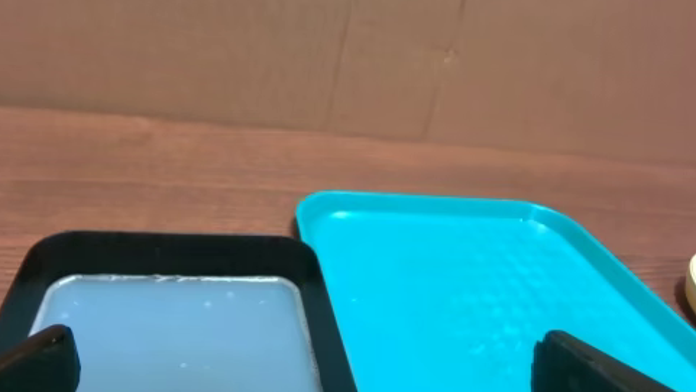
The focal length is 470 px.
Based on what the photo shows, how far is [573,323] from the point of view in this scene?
0.394 metres

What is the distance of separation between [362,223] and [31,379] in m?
0.387

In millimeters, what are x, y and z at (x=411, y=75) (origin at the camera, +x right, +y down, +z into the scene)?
(83, -160, 631)

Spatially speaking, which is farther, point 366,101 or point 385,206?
point 366,101

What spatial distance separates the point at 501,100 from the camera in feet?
2.237

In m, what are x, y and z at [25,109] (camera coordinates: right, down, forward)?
(-0.385, -0.103, 0.525)

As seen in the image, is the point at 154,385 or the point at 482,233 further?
the point at 482,233

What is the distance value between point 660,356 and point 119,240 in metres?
0.411

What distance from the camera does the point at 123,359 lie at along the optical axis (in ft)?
0.885

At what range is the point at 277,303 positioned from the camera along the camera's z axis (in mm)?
336

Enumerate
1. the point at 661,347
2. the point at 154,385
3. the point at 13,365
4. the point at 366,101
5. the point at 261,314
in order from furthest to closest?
the point at 366,101 > the point at 661,347 > the point at 261,314 > the point at 154,385 > the point at 13,365

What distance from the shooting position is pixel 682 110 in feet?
2.502

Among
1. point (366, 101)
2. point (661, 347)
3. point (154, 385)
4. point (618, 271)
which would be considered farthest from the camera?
point (366, 101)

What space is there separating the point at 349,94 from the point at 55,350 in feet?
1.867

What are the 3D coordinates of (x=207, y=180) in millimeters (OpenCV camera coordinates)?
(-145, -16, 474)

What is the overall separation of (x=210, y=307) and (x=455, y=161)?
41.8cm

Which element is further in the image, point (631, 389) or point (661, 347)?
point (661, 347)

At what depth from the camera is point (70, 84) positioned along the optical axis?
0.537 meters

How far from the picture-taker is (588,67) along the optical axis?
0.686 metres

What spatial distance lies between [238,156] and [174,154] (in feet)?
0.230

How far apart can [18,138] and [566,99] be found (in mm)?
712

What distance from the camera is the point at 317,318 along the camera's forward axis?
12.63 inches

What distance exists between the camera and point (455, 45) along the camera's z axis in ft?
2.046
